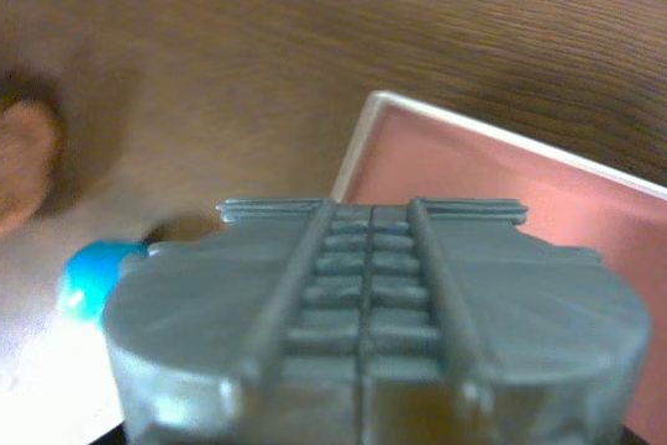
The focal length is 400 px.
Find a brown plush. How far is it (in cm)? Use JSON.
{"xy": [10, 134], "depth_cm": 26.2}
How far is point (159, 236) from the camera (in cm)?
28.8
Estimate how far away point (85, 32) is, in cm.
29.4
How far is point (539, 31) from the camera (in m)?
0.23
